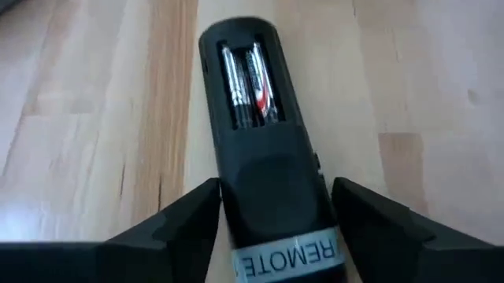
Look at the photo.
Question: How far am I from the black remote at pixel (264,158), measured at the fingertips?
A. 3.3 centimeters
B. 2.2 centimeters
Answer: B.

